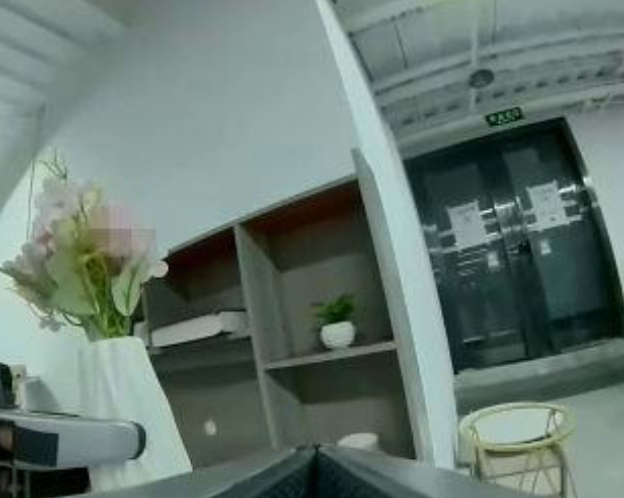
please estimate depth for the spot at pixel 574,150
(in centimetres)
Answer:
270.4 centimetres
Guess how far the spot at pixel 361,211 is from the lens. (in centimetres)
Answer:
63.6 centimetres
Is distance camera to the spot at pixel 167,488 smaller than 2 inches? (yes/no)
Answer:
no
